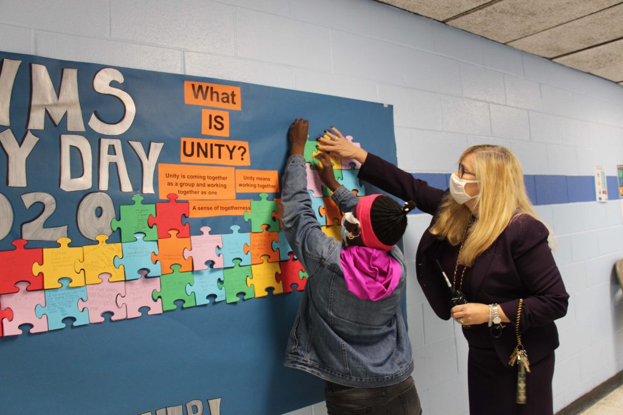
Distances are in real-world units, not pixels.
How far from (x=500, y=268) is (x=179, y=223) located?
1.23 metres

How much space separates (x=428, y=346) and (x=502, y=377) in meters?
0.65

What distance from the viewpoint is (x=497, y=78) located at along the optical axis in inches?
115

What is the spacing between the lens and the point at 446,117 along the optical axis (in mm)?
2555

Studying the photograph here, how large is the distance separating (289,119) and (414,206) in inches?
27.2

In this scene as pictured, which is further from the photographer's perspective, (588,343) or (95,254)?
(588,343)

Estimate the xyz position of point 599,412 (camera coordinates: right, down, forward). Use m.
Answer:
(2.17, 1.54, 3.28)

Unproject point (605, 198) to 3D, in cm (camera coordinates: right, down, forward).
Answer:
(257, -7, 381)

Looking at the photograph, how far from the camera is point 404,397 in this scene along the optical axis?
1.59 metres

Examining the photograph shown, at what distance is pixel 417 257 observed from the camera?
78.4 inches

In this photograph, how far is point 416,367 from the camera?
230 cm

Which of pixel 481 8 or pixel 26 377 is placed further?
pixel 481 8

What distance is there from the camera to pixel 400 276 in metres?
1.48

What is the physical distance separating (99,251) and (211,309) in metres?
0.44

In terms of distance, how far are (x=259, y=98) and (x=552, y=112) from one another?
2609mm

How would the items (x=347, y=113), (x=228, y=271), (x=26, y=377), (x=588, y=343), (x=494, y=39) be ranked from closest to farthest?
1. (x=26, y=377)
2. (x=228, y=271)
3. (x=347, y=113)
4. (x=494, y=39)
5. (x=588, y=343)

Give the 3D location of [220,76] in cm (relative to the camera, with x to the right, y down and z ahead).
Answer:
(-35, -51, 169)

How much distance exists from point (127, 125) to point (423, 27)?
1761 millimetres

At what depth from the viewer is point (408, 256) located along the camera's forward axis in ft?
7.61

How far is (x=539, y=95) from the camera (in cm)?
325

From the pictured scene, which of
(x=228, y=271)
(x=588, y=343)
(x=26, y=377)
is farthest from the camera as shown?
(x=588, y=343)

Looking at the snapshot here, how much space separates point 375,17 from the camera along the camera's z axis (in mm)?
2227

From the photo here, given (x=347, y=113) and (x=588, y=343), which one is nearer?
(x=347, y=113)
